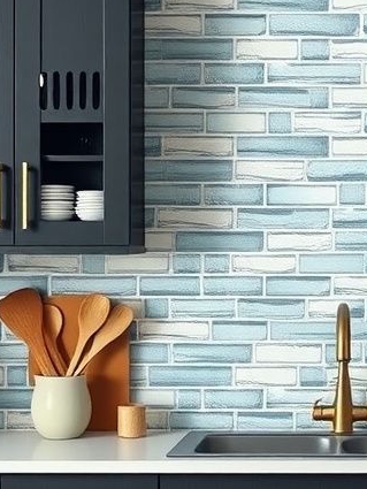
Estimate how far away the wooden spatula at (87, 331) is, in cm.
334.2
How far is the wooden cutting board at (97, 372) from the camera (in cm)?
339.3
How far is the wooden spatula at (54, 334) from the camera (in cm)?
337.7
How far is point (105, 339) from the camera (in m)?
3.344
